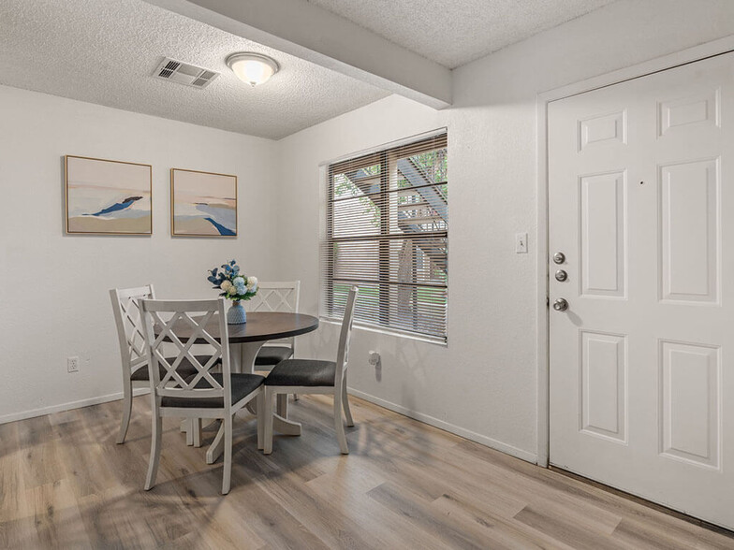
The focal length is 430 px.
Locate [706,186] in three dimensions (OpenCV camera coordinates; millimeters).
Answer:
(1452, -379, 1852)

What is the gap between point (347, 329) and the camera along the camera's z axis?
262 centimetres

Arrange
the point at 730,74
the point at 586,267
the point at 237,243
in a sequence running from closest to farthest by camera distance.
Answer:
the point at 730,74
the point at 586,267
the point at 237,243

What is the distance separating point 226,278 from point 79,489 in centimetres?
136

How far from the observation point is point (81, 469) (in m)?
2.39

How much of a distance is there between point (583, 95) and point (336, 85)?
166 centimetres

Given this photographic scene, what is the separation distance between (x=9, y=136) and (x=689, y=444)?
14.9 ft

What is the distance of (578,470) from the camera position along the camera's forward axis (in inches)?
89.8

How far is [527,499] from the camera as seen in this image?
2.08 m

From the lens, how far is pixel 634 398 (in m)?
2.09

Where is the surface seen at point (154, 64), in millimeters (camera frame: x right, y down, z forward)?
(-1355, -1349, 2766)

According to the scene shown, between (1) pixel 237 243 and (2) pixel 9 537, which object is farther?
(1) pixel 237 243

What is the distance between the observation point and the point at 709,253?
186cm

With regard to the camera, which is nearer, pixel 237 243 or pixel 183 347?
pixel 183 347

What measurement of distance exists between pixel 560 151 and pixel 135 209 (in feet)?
10.9

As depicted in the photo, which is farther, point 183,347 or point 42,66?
point 42,66

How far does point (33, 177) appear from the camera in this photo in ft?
10.6

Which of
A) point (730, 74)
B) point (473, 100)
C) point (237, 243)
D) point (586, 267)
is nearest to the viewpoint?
point (730, 74)

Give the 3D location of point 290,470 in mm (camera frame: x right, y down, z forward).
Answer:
(-415, 1067, 2354)

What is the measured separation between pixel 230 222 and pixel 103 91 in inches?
58.3

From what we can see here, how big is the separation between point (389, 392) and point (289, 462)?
3.53 feet

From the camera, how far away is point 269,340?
2.45 metres

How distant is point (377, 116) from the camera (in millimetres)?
3408
